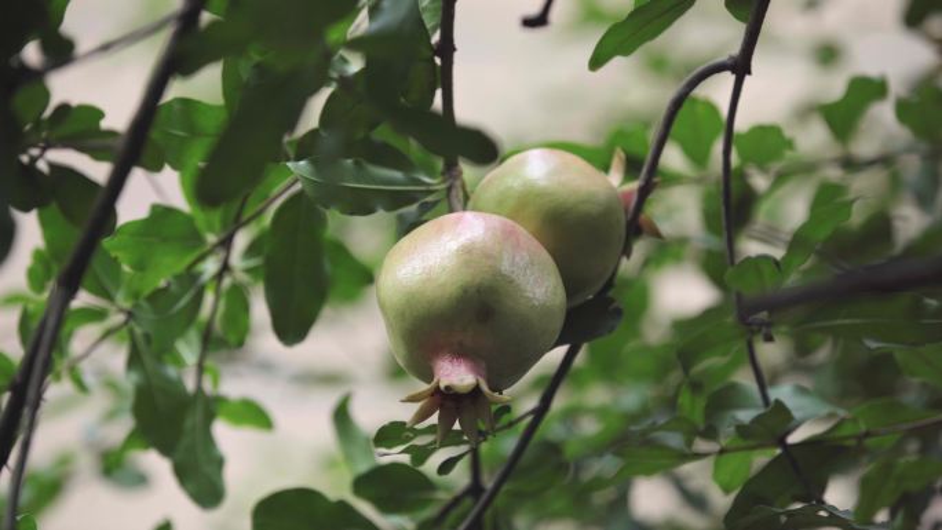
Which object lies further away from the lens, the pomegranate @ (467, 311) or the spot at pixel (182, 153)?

the spot at pixel (182, 153)

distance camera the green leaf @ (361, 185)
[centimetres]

62.8 centimetres

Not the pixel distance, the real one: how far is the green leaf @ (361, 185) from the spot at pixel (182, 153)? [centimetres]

9.1 centimetres

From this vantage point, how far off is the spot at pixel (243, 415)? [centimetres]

85.0 centimetres

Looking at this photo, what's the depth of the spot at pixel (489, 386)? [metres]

0.574 metres

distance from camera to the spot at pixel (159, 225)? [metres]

0.722 metres

